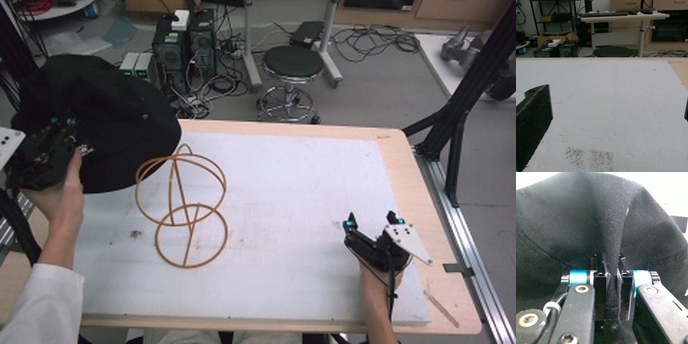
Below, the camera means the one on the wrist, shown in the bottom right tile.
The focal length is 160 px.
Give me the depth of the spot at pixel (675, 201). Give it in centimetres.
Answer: about 360.9 cm
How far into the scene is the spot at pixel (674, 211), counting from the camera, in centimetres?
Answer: about 365.4 cm
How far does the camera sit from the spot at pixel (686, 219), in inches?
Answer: about 141.3 in
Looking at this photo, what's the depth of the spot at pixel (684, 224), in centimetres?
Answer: about 361.5 cm
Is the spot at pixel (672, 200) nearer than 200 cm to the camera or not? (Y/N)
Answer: N
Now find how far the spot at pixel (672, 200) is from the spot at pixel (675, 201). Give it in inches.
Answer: about 2.8 in
